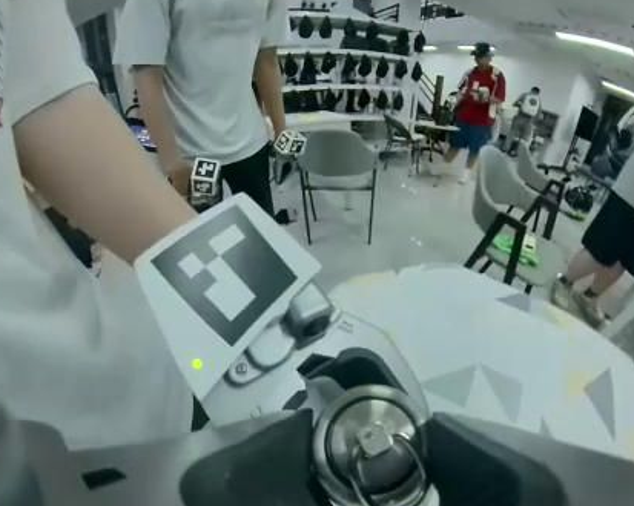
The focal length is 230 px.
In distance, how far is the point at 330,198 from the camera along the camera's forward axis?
231.4 cm

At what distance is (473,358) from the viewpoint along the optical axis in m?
0.209

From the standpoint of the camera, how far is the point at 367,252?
159.7 centimetres

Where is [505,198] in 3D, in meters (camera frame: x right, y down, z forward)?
(0.928, -0.325, 0.928)

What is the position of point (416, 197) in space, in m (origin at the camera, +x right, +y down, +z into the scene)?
(1.013, -0.620, 2.272)

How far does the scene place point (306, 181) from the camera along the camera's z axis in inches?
61.59

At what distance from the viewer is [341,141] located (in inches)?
46.84

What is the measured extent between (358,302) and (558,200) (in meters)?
1.826

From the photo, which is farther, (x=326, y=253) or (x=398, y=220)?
(x=398, y=220)

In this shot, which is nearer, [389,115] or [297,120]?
[297,120]

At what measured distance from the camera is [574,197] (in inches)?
70.13

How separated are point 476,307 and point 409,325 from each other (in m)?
0.111

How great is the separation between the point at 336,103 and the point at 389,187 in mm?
1297

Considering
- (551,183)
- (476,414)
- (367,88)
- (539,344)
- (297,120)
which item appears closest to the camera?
(476,414)

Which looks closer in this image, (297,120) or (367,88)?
(297,120)

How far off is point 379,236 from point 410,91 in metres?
2.503

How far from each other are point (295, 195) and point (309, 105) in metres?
1.173

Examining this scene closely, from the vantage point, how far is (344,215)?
2030 millimetres

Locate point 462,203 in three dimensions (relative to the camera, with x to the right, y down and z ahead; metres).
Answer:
(1.506, -0.592, 2.144)

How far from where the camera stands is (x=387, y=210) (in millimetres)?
2050

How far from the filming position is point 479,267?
1.281 meters

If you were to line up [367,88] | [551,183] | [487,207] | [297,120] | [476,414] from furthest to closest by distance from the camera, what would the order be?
[367,88], [297,120], [551,183], [487,207], [476,414]

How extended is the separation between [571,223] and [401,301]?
10.561 ft
